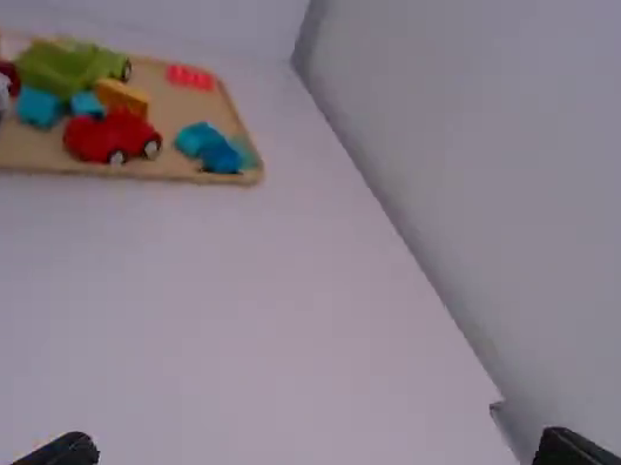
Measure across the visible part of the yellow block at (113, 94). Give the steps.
Actual size ~ 6.3 cm
Edges: (94, 89), (148, 103)
Apparent size = sqrt((148 - 94)**2 + (103 - 89)**2) = 56 px
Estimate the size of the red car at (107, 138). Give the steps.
Actual size ~ 9.2 cm
Edges: (65, 145), (155, 131)
Apparent size = sqrt((155 - 65)**2 + (145 - 131)**2) = 91 px
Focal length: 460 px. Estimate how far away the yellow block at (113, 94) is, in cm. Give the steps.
Depth = focal length * actual size / apparent size = 460 * 6.3 / 56 = 51.8 cm
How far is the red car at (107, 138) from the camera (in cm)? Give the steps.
Depth = focal length * actual size / apparent size = 460 * 9.2 / 91 = 46.5 cm
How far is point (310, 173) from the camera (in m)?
0.629
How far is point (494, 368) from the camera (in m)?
0.514
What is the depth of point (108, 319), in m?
0.364
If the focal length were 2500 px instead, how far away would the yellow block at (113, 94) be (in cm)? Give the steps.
Depth = focal length * actual size / apparent size = 2500 * 6.3 / 56 = 281.2 cm
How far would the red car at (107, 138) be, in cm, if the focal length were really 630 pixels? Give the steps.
Depth = focal length * actual size / apparent size = 630 * 9.2 / 91 = 63.7 cm
